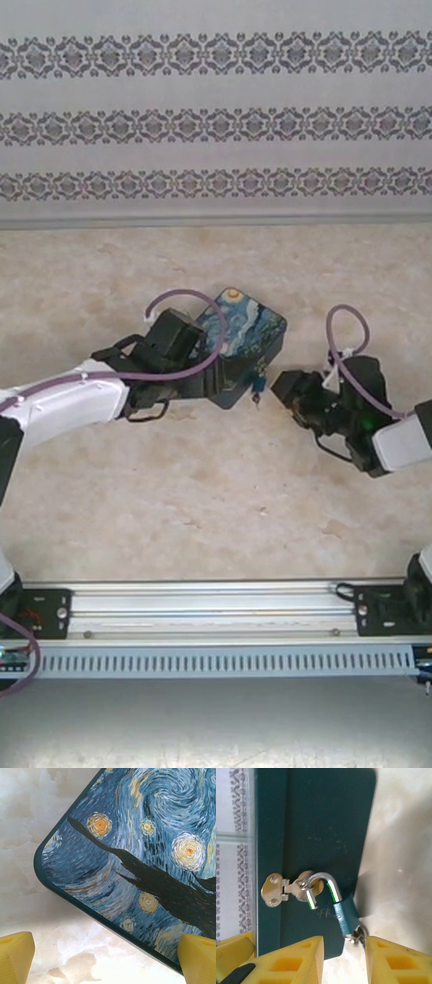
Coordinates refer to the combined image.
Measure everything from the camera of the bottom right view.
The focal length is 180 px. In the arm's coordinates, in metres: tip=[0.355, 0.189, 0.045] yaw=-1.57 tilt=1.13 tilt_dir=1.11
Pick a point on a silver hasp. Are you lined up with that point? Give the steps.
Silver hasp: pixel (274, 889)
Spot straight below the gripper: (395, 933)
Offset right in the image ≈ -0.037 m
Offset up in the image ≈ 0.028 m
Image right, in the arm's axes = (cos(yaw), sin(yaw)) = (cos(-1.57), sin(-1.57)) = (0.001, -1.000)
Image up, in the arm's axes = (-sin(yaw), cos(yaw)) = (1.000, 0.001)
Move = offset right × image right + offset up × image up = -0.037 × (0.001, -1.000) + 0.028 × (1.000, 0.001) = (0.028, 0.037) m
Target = tip + move = (0.355, 0.189) + (0.028, 0.037) = (0.383, 0.226) m
Length of the move = √(0.028² + 0.037²) = 0.046 m
Lined up (within 0.02 m)? 0.046 ≥ 0.02, so no
